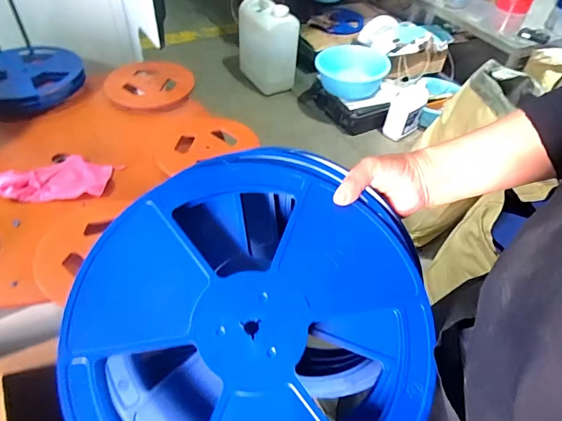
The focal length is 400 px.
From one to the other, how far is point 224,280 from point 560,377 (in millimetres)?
260

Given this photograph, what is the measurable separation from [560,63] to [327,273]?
6.040 ft

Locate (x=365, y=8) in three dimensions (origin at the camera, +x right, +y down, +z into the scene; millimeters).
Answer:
(531, -1269, 2529)

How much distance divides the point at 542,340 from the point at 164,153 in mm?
972

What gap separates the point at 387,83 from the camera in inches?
76.34

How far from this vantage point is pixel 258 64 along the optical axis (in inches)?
81.28

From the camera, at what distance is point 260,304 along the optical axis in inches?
14.46

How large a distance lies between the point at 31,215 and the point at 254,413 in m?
0.790

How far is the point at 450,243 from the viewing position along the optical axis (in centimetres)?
102.0

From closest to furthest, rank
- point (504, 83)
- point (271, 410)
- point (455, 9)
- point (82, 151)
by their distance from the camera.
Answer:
point (271, 410)
point (82, 151)
point (504, 83)
point (455, 9)

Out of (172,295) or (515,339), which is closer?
(515,339)

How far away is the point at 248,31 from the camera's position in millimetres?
2026

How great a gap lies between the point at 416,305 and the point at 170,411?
25.6 cm

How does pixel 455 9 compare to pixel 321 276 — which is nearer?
pixel 321 276

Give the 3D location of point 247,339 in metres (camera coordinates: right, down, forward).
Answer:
(-0.030, 0.114, 0.356)

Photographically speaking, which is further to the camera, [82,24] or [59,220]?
[82,24]

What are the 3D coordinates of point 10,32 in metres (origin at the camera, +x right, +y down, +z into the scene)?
(-0.857, -0.566, 1.276)

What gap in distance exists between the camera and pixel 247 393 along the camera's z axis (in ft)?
1.117

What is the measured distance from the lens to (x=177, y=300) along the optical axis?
37.0 cm

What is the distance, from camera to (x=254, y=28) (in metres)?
1.942

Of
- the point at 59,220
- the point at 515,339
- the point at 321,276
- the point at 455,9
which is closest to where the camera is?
the point at 515,339

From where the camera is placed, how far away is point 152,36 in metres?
1.228

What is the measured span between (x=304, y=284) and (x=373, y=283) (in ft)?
0.216
